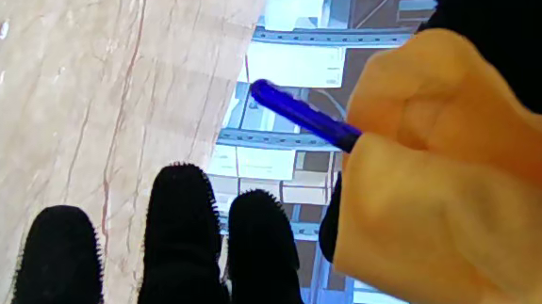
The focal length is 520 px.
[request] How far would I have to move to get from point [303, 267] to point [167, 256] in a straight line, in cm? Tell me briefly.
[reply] I'd say 34.8 centimeters.
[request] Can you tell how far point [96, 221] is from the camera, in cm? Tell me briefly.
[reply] The camera is 31.9 centimeters from point [96, 221].
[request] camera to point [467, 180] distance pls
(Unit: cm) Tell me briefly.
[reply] About 9.0 centimeters from the camera.
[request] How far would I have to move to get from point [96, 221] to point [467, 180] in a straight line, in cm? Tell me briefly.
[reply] Roughly 27.2 centimeters in a straight line.
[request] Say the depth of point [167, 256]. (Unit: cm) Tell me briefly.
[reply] Close to 11.9 centimeters.
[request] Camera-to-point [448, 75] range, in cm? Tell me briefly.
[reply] It's 9.3 centimeters away.
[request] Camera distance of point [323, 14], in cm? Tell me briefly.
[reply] About 63.4 centimeters.
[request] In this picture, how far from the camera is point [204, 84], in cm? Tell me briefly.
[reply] Point [204, 84] sits about 47.5 centimeters away.
